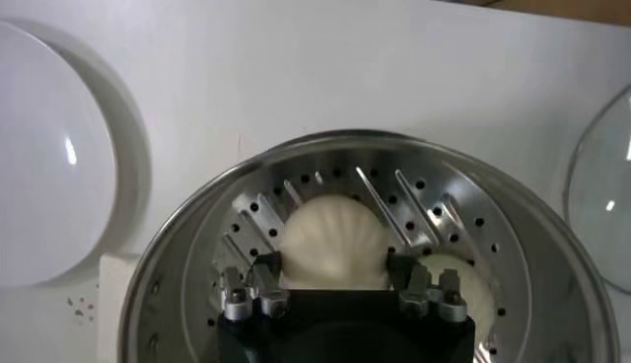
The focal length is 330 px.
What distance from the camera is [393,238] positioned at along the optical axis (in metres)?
0.253

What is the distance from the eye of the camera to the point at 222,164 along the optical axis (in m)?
0.398

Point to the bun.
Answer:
(332, 242)

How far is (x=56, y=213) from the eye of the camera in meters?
0.410

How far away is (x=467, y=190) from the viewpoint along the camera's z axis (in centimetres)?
24.1

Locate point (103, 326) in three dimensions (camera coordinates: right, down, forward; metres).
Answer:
(-0.153, 0.100, 0.230)

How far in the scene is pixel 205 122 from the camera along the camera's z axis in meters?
0.389

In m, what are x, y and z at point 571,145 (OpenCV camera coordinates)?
(0.297, -0.047, 0.382)

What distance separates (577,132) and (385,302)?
36.6 cm

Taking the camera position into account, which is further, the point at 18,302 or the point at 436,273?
the point at 18,302

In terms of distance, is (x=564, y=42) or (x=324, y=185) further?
(x=564, y=42)

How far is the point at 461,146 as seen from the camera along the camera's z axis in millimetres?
387

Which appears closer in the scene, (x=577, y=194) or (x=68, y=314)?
(x=577, y=194)

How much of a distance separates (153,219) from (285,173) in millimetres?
258

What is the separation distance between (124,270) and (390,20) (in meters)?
0.352

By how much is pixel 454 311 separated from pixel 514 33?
352mm

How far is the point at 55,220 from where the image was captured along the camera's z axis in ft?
1.347

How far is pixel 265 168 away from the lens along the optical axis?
0.242 meters
